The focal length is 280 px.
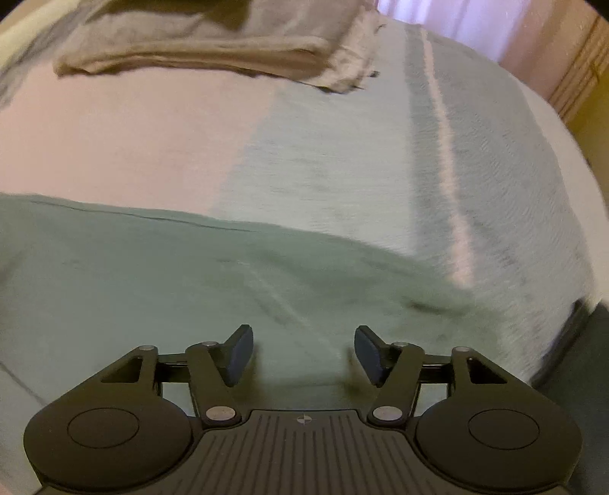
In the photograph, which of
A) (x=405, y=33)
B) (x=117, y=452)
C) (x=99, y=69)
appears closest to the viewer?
(x=117, y=452)

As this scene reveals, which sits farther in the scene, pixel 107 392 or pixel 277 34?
pixel 277 34

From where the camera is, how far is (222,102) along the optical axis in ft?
1.008

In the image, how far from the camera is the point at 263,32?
35.3 cm

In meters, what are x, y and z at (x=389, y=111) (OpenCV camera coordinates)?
(0.128, -0.205, 0.332)

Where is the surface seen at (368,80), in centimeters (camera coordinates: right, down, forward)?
(11.3, -28.3, 36.4)

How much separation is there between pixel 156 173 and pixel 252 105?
149 mm

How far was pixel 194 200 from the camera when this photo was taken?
0.769 feet

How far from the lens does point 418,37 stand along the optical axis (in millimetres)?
519

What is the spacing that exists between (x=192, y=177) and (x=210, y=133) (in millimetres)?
68

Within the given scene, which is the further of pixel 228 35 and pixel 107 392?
pixel 228 35

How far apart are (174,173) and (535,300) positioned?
0.385 meters

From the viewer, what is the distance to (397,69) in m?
0.398

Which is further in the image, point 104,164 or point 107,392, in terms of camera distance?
point 104,164

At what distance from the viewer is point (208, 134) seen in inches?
10.90

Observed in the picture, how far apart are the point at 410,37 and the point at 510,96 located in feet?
0.962

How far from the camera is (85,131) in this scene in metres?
0.272

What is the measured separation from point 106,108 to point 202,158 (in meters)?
0.221

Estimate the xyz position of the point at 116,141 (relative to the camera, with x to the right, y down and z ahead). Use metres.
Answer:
(-0.214, -0.143, 0.265)

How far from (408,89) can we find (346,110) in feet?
0.508

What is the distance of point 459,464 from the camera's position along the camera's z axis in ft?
0.118

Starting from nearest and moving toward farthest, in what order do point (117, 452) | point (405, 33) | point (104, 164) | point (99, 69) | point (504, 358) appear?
point (117, 452) < point (504, 358) < point (104, 164) < point (99, 69) < point (405, 33)

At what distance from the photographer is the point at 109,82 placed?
328 mm
